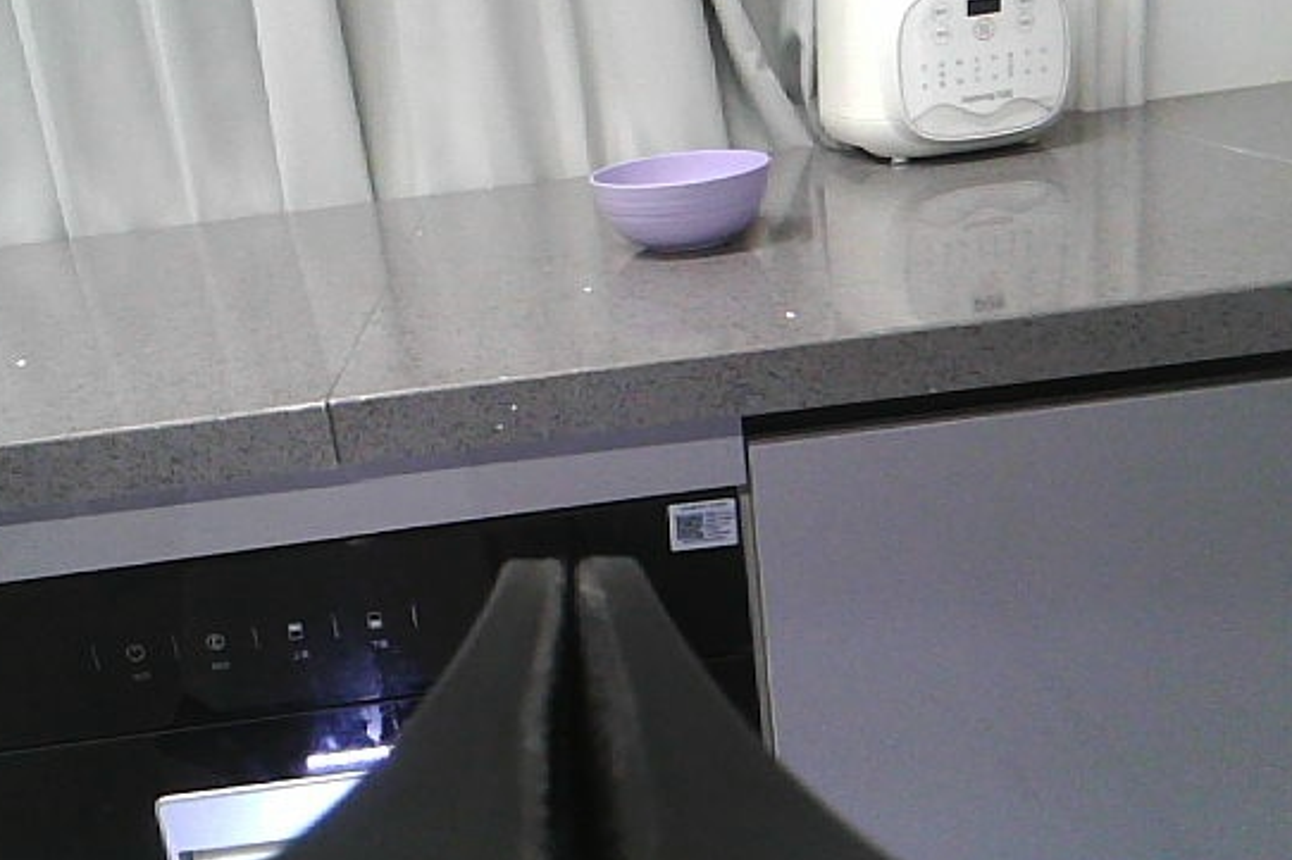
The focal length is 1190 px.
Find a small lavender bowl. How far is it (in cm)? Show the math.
Location: (694, 198)
Edges: (601, 211), (764, 191)
Apparent span = √((764 − 601)² + (211 − 191)²) = 164 px
Physical span ≈ 11.7 cm
Depth = focal length × physical span / apparent span = 1190 × 11.7 / 164 = 84.9 cm
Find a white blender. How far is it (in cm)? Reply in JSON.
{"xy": [942, 17], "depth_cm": 102.0}
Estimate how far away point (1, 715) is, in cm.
72.4
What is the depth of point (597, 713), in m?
0.09
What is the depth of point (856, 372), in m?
0.66
